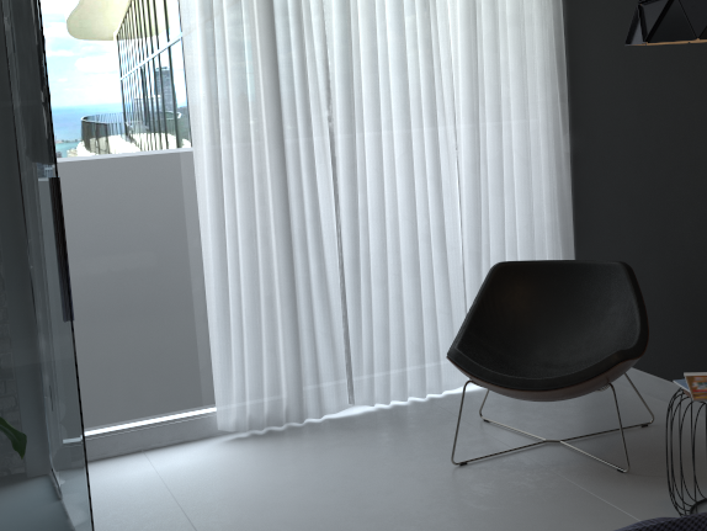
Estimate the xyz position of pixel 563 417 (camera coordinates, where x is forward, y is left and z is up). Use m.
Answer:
(4.71, -0.91, -0.66)

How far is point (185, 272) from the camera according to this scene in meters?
4.78

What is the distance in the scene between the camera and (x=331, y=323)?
16.2 ft

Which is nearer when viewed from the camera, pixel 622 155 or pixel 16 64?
pixel 16 64

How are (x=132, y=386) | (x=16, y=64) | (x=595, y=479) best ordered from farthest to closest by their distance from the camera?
(x=132, y=386) > (x=595, y=479) > (x=16, y=64)

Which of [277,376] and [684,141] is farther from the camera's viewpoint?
[277,376]

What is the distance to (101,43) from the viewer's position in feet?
14.9

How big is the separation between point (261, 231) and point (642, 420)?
1824 mm

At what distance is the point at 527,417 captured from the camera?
4.75m

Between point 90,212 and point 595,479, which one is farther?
point 90,212

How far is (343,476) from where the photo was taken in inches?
168

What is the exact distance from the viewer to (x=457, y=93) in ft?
16.4

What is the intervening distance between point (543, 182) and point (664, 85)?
3.04 feet

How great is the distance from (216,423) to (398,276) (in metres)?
1.03

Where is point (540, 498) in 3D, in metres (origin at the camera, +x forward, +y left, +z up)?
(3.86, -0.66, -0.83)

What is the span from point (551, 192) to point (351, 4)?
1339 mm

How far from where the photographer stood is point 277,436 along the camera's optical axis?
4.79 metres

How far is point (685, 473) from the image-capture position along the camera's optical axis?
156 inches

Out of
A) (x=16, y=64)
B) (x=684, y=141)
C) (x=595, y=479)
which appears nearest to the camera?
(x=16, y=64)

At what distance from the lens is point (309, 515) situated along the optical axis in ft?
12.8

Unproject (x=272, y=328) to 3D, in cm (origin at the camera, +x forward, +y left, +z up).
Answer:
(482, 35, -27)

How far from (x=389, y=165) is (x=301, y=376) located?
1019mm

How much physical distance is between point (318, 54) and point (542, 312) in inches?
58.3
